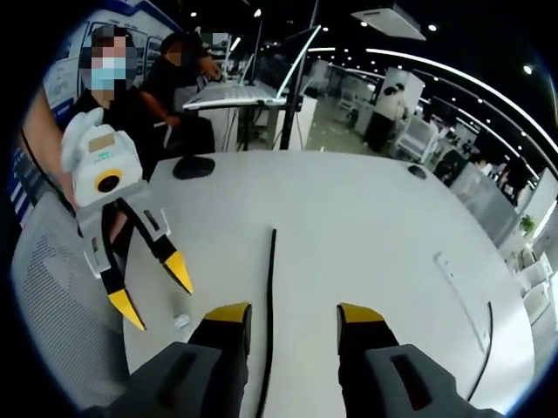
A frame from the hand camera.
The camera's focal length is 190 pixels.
the spot at pixel 299,336 distance from lens: 180 millimeters
the spot at pixel 257,262 camera depth: 243 millimeters
camera range to the spot at pixel 373,185: 467 millimeters
depth offset the spot at pixel 403,148 relative to the spot at pixel 323,291: 1901 millimeters
distance between the spot at pixel 299,336 and the spot at pixel 257,262: 113 millimeters
the spot at pixel 245,269 distance from lens: 232 millimeters
